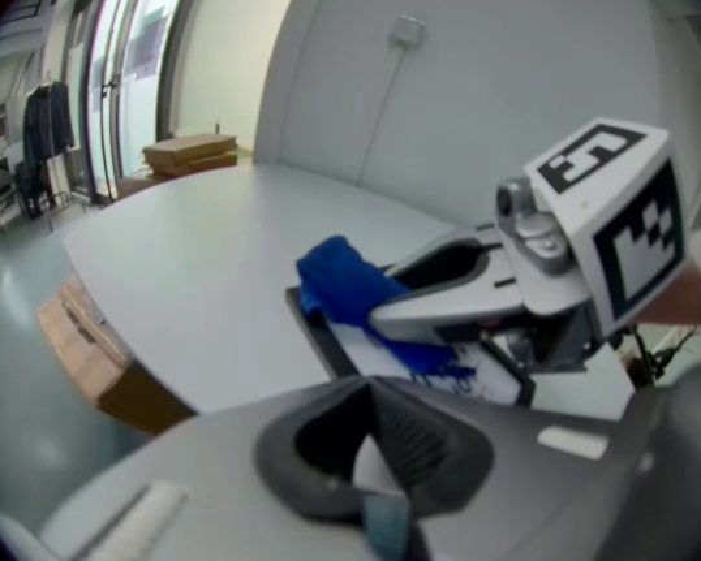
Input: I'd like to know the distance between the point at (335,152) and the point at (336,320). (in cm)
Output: About 59.4 centimetres
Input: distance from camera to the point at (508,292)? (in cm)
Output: About 8.0 centimetres
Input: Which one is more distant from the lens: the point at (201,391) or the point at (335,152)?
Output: The point at (335,152)
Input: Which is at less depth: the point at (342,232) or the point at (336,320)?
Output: The point at (336,320)
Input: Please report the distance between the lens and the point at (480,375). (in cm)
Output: About 13.6 centimetres
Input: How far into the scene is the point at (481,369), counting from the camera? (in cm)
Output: About 14.2 centimetres
